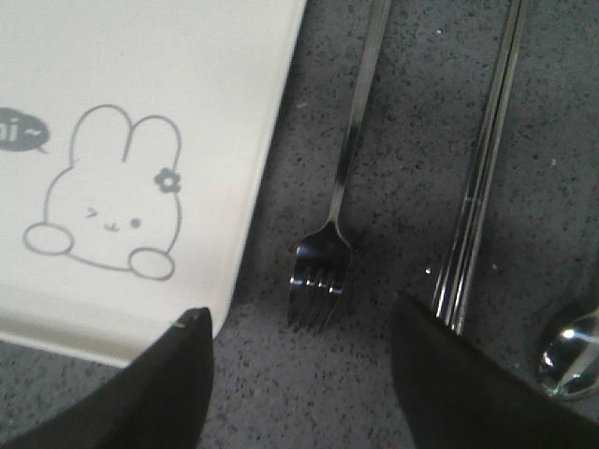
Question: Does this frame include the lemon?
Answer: No

Question: Quick one: depth of the spoon in centimetres?
Answer: 22.0

Question: In this picture, how far from the camera is the silver fork in centimetres?
Answer: 21.5

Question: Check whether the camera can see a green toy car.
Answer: No

Question: Distance between the surface at [543, 204] and the surface at [401, 366] please
Answer in centimetres.
Answer: 14.9

Question: Calculate the distance from the surface at [76, 152] to the surface at [270, 370]. Answer in centimetres.
Answer: 13.3

